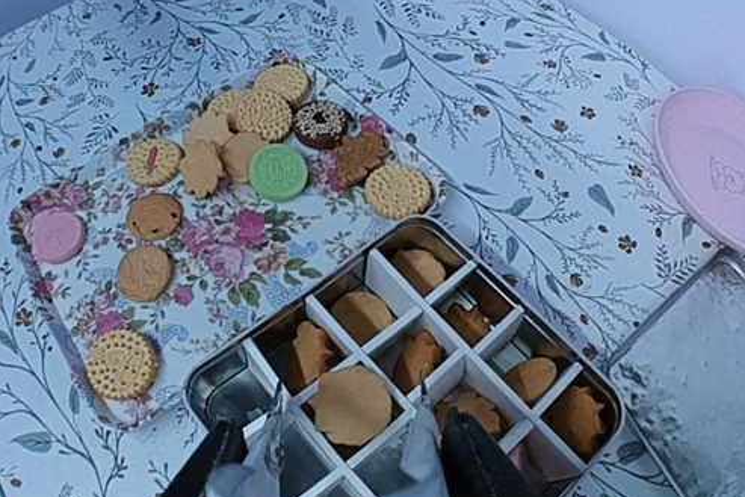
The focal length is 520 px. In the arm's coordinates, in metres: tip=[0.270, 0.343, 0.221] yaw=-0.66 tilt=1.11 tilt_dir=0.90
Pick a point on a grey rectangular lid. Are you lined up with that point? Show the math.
Grey rectangular lid: pixel (721, 407)
Going straight down, the gripper lands at: (343, 490)
Gap right in the image ≈ 0.272 m
Gap up in the image ≈ 0.018 m
Image right, in the arm's axes = (cos(yaw), sin(yaw)) = (cos(-0.66), sin(-0.66)) = (0.790, -0.613)
Image up, in the arm's axes = (-sin(yaw), cos(yaw)) = (0.613, 0.790)
Move = gap right × image right + gap up × image up = 0.272 × (0.790, -0.613) + 0.018 × (0.613, 0.790) = (0.226, -0.153) m
New position = tip + move = (0.270, 0.343) + (0.226, -0.153) = (0.496, 0.190) m
Distance to move = √(0.226² + (-0.153)²) = 0.273 m
Lined up (within 0.02 m)? 0.273 ≥ 0.02, so no
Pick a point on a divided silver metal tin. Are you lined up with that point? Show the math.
Divided silver metal tin: pixel (218, 384)
Going straight down, the gripper lands at: (343, 490)
Gap right in the image ≈ -0.072 m
Gap up in the image ≈ 0.063 m
Image right, in the arm's axes = (cos(yaw), sin(yaw)) = (cos(-0.66), sin(-0.66)) = (0.790, -0.613)
Image up, in the arm's axes = (-sin(yaw), cos(yaw)) = (0.613, 0.790)
Move = gap right × image right + gap up × image up = -0.072 × (0.790, -0.613) + 0.063 × (0.613, 0.790) = (-0.018, 0.094) m
New position = tip + move = (0.270, 0.343) + (-0.018, 0.094) = (0.252, 0.437) m
Distance to move = √((-0.018)² + 0.094²) = 0.096 m
Lined up (within 0.02 m)? 0.096 ≥ 0.02, so no
